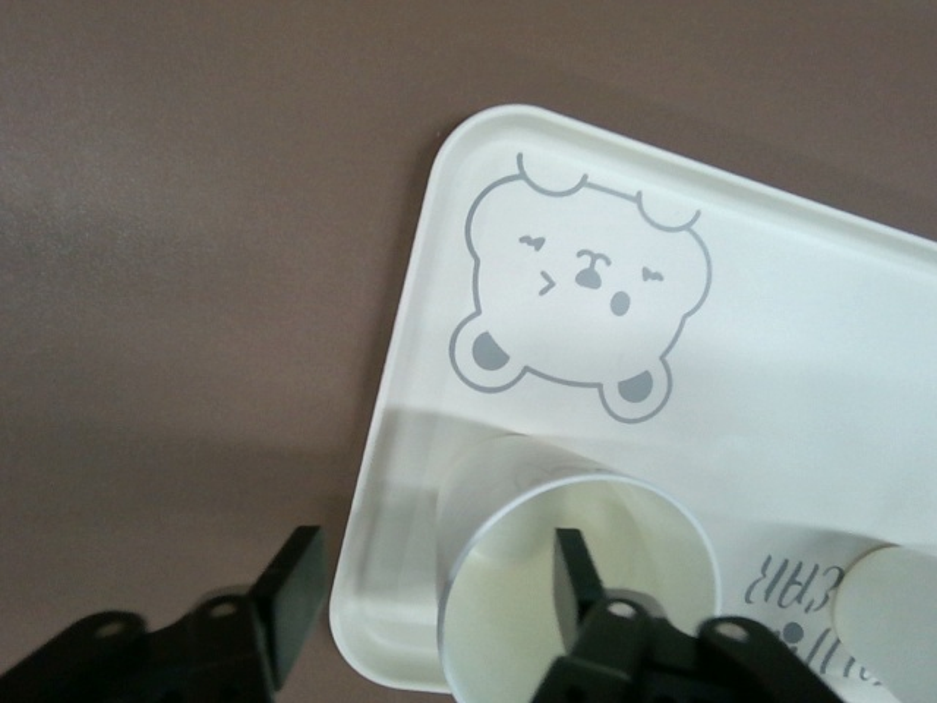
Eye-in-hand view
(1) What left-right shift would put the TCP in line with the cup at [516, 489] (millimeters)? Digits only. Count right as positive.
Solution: 22
